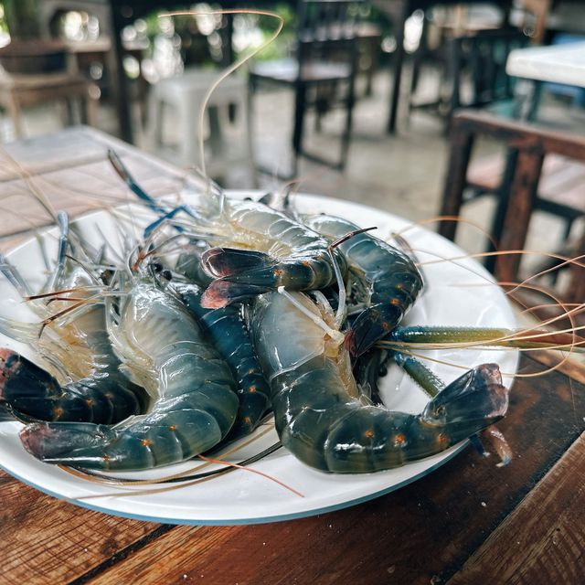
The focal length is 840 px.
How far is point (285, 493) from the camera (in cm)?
81.6
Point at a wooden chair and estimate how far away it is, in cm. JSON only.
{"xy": [476, 72], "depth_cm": 275.2}
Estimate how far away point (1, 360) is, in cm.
84.8
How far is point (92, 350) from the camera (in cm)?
103.7
